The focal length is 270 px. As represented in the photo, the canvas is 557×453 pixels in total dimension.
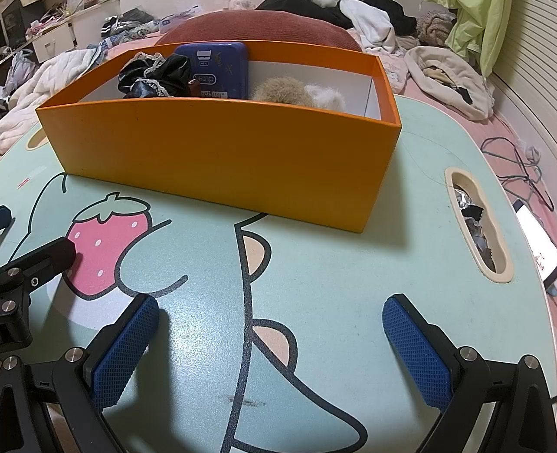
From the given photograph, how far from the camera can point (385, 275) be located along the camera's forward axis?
12.7 cm

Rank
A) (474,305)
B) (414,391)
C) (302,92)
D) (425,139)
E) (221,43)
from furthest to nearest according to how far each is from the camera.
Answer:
(425,139)
(221,43)
(302,92)
(474,305)
(414,391)

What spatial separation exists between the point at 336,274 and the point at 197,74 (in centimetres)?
18.7

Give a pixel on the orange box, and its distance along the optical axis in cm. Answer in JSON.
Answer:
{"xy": [223, 151], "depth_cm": 12.1}

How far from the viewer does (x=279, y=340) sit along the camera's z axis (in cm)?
10.6

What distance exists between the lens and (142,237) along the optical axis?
0.138m

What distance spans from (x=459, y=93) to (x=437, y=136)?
584 millimetres

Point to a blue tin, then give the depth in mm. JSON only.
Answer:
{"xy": [219, 69], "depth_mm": 186}

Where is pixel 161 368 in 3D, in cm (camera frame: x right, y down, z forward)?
(-5.0, 6.1, 9.5)

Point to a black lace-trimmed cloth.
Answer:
(154,75)

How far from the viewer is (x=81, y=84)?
0.529 feet

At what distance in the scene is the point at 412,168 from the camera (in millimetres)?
182

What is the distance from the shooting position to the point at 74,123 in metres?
0.125

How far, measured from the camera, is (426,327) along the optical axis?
0.261 ft

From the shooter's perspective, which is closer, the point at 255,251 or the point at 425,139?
the point at 255,251

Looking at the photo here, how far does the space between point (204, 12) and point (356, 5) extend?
2.525 feet

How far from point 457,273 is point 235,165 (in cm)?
13.5

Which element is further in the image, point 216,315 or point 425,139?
point 425,139

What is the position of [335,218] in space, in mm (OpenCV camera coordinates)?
(30, -4, 139)

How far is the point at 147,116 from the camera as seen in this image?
11.3 centimetres
